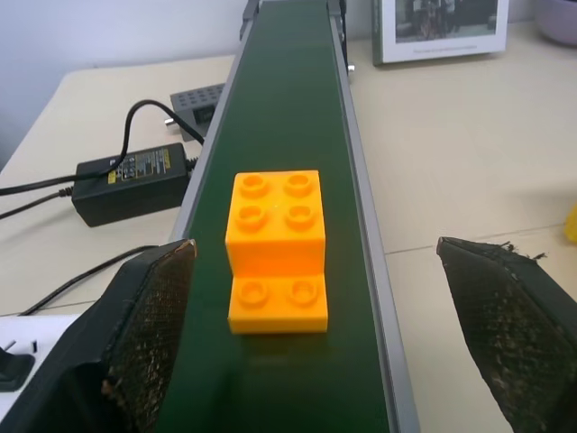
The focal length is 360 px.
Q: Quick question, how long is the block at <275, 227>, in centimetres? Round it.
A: Around 6 centimetres long.
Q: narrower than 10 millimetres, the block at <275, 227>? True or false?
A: false
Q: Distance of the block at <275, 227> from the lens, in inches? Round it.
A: That's 5 inches.
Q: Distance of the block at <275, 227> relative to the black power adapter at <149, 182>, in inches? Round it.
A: The distance is about 8 inches.
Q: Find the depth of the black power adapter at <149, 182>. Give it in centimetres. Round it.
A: Depth: 28 centimetres.
